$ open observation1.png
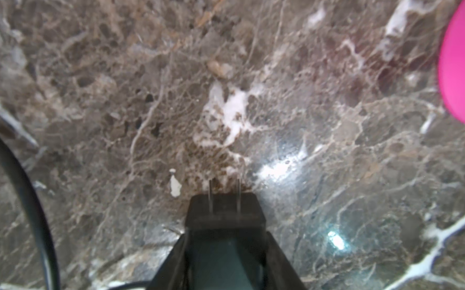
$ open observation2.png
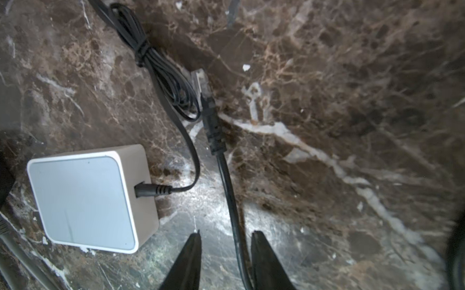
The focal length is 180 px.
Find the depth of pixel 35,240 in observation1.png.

In camera coordinates, pixel 35,240 in observation1.png has a depth of 8.4 cm.

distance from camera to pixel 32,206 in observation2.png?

Seen from the camera, pixel 32,206 in observation2.png lies at a depth of 18.5 cm.

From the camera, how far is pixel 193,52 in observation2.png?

The estimated depth of pixel 193,52 in observation2.png from the camera is 10.6 cm.

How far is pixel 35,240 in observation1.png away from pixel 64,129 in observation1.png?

Going straight from pixel 35,240 in observation1.png to pixel 64,129 in observation1.png covers 5.4 cm.

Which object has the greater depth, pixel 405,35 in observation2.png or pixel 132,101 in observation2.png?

As for pixel 405,35 in observation2.png and pixel 132,101 in observation2.png, the farther away is pixel 132,101 in observation2.png.

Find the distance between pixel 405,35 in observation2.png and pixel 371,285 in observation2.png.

A straight line from pixel 405,35 in observation2.png to pixel 371,285 in observation2.png would be 12.4 cm long.

